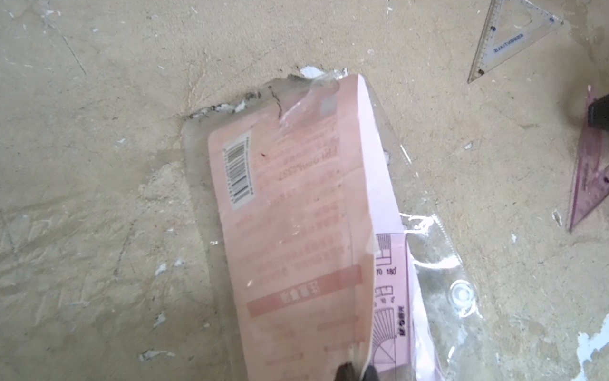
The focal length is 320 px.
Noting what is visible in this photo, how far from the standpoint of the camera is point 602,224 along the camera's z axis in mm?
180

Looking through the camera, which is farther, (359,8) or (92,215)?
(359,8)

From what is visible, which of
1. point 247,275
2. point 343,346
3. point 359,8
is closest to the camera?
point 343,346

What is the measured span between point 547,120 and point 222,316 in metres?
0.242

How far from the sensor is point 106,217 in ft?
0.522

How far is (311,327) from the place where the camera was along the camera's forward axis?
115mm

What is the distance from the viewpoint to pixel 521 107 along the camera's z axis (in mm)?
209

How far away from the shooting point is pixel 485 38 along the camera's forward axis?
9.09 inches

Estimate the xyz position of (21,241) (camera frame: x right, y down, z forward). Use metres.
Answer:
(-0.114, 0.020, 0.153)

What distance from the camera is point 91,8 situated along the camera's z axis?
20.2cm

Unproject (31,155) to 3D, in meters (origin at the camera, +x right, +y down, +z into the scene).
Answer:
(-0.119, -0.014, 0.167)

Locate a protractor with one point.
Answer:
(388, 321)

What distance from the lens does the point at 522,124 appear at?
0.667ft

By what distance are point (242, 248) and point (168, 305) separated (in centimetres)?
3.9

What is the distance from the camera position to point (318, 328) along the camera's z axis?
11.3 centimetres

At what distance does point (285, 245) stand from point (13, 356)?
0.107 m

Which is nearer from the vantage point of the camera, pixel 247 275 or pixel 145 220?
pixel 247 275

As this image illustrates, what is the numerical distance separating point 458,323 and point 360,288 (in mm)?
83
